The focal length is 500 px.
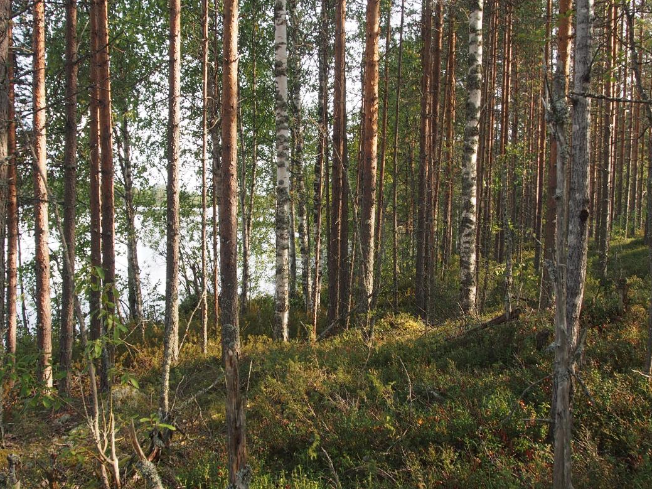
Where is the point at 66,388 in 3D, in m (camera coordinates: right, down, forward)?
(-4.55, 2.52, 8.62)

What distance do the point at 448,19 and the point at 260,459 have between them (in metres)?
12.6

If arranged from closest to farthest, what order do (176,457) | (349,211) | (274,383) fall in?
1. (176,457)
2. (274,383)
3. (349,211)

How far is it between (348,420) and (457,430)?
1.29 m

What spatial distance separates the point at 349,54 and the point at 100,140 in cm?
1070

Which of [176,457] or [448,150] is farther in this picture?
[448,150]

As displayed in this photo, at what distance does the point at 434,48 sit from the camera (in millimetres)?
12590

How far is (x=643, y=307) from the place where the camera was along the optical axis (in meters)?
8.07

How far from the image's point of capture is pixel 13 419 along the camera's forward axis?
8572mm

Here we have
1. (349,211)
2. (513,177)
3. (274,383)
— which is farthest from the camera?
(349,211)

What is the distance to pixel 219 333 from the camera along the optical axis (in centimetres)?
1293

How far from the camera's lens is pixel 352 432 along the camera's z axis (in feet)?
19.8

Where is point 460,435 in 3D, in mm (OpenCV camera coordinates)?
(1478, 2099, 5638)

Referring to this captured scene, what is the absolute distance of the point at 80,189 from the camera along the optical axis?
60.1 feet

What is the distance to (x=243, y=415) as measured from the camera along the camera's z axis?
132 inches

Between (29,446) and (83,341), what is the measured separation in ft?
15.6

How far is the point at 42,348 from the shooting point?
887cm

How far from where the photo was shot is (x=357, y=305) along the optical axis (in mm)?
12001

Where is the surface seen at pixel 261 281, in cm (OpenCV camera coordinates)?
(-391, 222, 3020)

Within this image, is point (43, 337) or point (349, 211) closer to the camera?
point (43, 337)

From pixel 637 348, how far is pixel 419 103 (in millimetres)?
14241

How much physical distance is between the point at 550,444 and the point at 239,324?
9.78m
